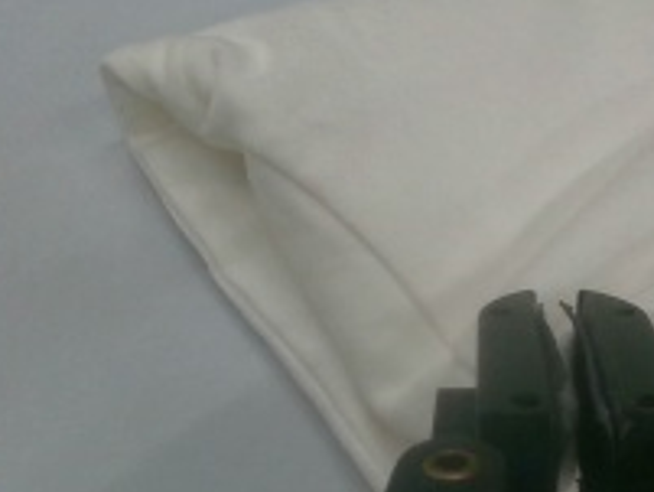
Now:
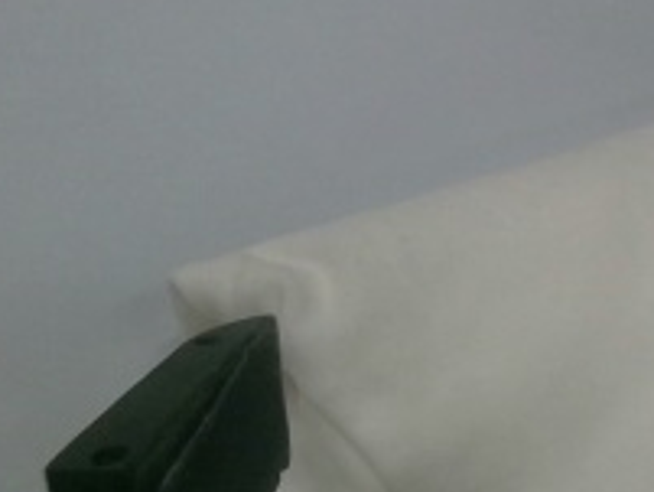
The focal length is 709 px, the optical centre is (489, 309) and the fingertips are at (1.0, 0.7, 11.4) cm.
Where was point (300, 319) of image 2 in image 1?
[236, 77]
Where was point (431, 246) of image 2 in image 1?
[368, 13]
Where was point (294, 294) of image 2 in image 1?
[228, 57]
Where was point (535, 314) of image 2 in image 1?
[481, 76]
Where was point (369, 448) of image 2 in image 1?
[317, 187]
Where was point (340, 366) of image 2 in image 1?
[279, 117]
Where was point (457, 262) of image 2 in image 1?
[396, 29]
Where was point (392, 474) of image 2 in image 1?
[345, 210]
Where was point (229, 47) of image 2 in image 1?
out of view
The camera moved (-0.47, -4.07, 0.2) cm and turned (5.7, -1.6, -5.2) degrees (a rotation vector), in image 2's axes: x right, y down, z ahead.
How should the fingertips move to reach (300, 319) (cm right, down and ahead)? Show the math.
Same point in image 1: (236, 77)
Lens distortion: small
Corrected for the turn = (236, 77) rotated by (-5.7, 1.6, 5.2) degrees = (283, 134)
Disparity in y = 134 - 319 = -185 px
Pixels from centre = 134 - 309 = -175 px
Depth = (focal length * move down - pixels from centre * move ahead) / disparity = (709 * (-4.07) - (-175) * 0.2) / (-185) = (-2885.63 - (-35)) / (-185) = -2850.63 / (-185) = 15.4 cm
Right of the camera = (x - centre x) * depth / focal length = (300 - 489) * 15.4 / 709 = -4.1 cm
Down from the camera = (y - centre y) * depth / focal length = (319 - 309) * 15.4 / 709 = 0.2 cm
From the fingertips = (right, down, depth) - fingertips = (-4.1, 0.2, 15.4) - (1.0, 0.7, 11.4) = (-5.1, -0.5, 4.0) cm
Is that point where the fingertips would close? no
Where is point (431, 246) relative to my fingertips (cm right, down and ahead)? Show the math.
Same point in image 1: (368, 13)
Lens distortion: small
Corrected for the turn = (368, 13) rotated by (-5.7, 1.6, 5.2) degrees = (415, 85)
Disparity in y = 85 - 246 = -161 px
Pixels from centre = 85 - 309 = -224 px
Depth = (focal length * move down - pixels from centre * move ahead) / disparity = (709 * (-4.07) - (-224) * 0.2) / (-161) = (-2885.63 - (-44.8)) / (-161) = -2840.83 / (-161) = 17.6 cm
Right of the camera = (x - centre x) * depth / focal length = (431 - 489) * 17.6 / 709 = -1.4 cm
Down from the camera = (y - centre y) * depth / focal length = (246 - 309) * 17.6 / 709 = -1.6 cm
From the fingertips = (right, down, depth) - fingertips = (-1.4, -1.6, 17.6) - (1.0, 0.7, 11.4) = (-2.4, -2.3, 6.2) cm
Is that point where the fingertips would close? no
